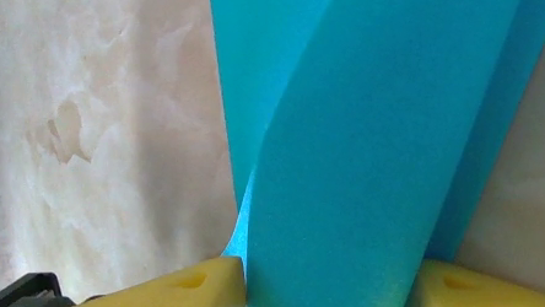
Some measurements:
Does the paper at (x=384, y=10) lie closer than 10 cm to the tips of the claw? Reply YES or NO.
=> YES
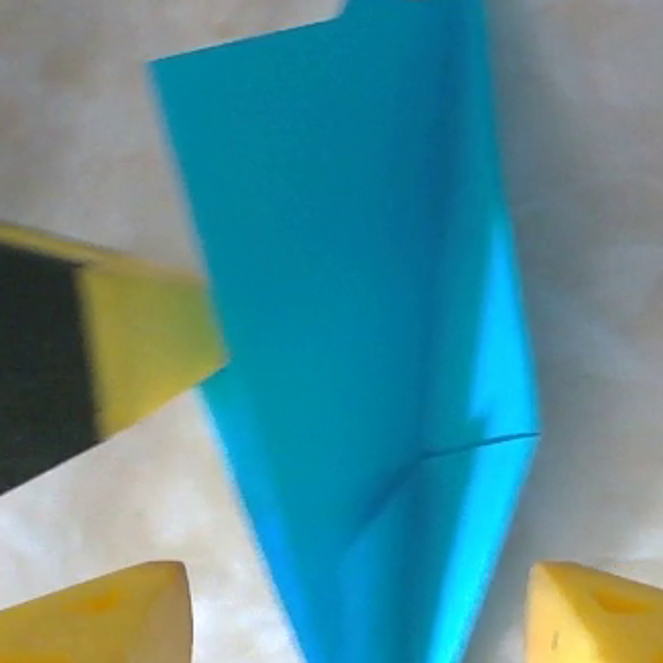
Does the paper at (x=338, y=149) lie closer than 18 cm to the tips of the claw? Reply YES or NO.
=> YES
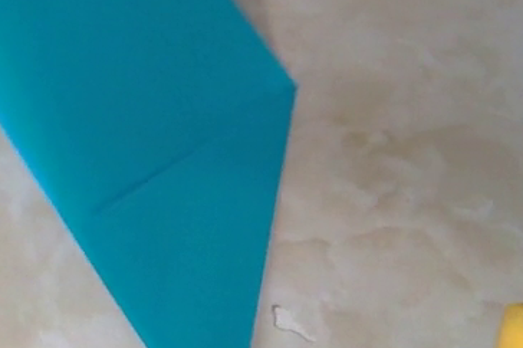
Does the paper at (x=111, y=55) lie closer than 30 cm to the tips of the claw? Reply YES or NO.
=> YES
